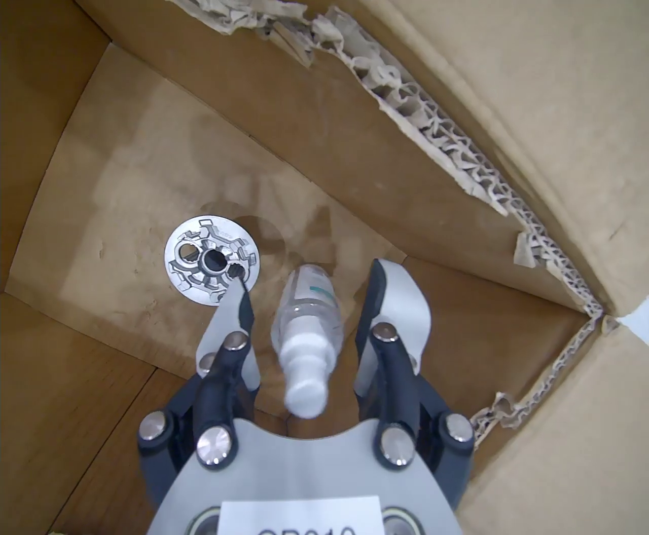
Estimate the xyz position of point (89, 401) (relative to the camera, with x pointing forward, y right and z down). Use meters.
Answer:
(0.166, -0.162, 0.097)

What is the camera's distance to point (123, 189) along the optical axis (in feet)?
0.621

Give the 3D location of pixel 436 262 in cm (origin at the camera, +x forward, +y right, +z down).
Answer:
(19.6, 9.6, -0.2)

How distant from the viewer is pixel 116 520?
0.396ft

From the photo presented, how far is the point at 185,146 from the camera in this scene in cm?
18.9

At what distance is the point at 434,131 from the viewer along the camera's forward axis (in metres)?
0.066

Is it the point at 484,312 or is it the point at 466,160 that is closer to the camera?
the point at 466,160

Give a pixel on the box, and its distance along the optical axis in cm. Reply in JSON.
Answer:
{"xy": [128, 152], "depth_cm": 18.3}

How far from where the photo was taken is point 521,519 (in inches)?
4.15

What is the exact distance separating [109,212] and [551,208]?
270mm

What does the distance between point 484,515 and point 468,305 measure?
10.6 centimetres

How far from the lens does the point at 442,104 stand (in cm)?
6.3

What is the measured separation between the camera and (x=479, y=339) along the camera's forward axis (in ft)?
0.449

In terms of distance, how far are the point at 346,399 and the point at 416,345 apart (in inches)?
5.71

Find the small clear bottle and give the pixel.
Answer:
(307, 314)

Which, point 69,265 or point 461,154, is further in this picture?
point 69,265

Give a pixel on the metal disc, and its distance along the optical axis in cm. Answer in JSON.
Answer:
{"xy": [211, 260], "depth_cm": 20.0}

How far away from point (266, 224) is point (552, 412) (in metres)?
0.213

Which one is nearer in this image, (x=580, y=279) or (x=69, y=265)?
(x=580, y=279)

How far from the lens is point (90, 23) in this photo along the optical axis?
0.132m
